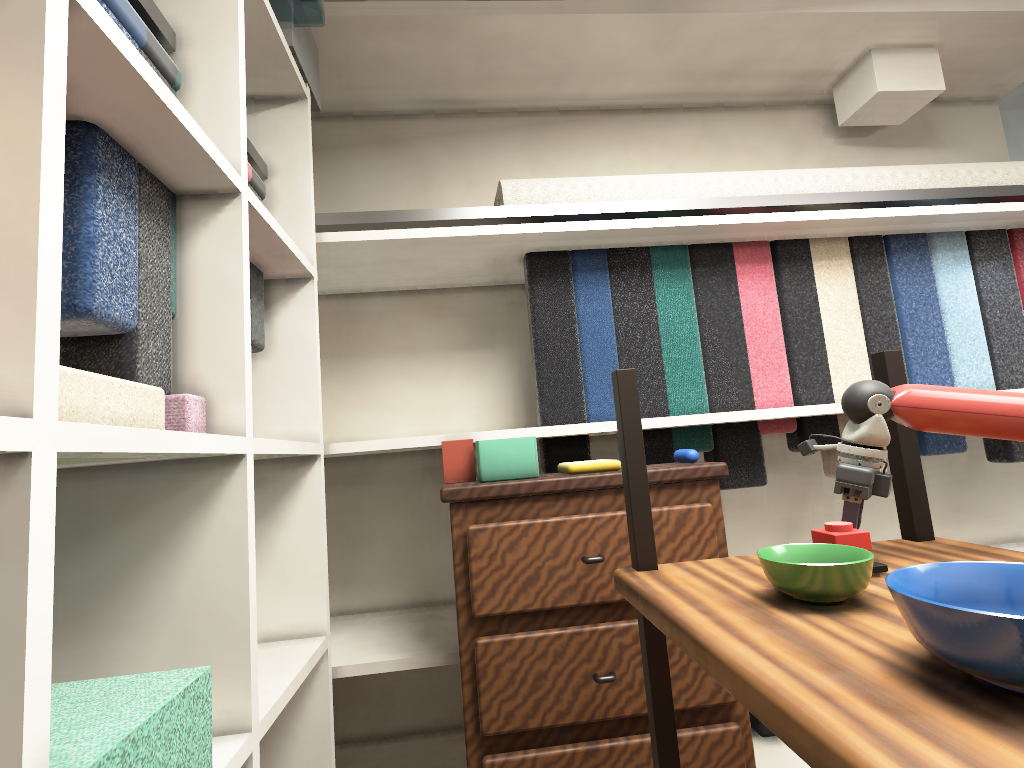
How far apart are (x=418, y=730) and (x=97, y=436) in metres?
1.77

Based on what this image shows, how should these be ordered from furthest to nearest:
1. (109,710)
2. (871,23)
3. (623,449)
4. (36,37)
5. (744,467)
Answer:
(871,23) > (744,467) > (623,449) > (109,710) > (36,37)

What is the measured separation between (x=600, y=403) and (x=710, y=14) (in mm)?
1378

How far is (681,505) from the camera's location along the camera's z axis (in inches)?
54.42

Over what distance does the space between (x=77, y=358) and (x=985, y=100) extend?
3.51 meters

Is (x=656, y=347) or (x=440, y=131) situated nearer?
(x=656, y=347)

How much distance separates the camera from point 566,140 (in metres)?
2.25

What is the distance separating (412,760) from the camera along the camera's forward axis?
1.73 metres

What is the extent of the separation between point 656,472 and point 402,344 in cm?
112.3

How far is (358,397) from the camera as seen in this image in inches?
79.99

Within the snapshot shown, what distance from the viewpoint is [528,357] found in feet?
6.91

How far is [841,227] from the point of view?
5.979 feet

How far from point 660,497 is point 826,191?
1357mm

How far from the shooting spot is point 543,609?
4.308ft

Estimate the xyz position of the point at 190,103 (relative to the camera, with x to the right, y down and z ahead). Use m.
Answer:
(-0.628, -0.548, 1.041)

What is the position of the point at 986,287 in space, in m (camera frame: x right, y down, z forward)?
(1.722, -0.350, 1.933)

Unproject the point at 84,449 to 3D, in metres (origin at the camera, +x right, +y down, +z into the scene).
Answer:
(-0.446, 0.068, 0.555)

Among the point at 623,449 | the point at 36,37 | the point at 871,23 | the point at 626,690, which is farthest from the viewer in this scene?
the point at 871,23

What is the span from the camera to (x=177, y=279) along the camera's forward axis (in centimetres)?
99.4

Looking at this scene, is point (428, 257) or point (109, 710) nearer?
point (109, 710)

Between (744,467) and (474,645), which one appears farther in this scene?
(744,467)

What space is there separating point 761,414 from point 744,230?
62.3cm

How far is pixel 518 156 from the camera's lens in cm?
221.7
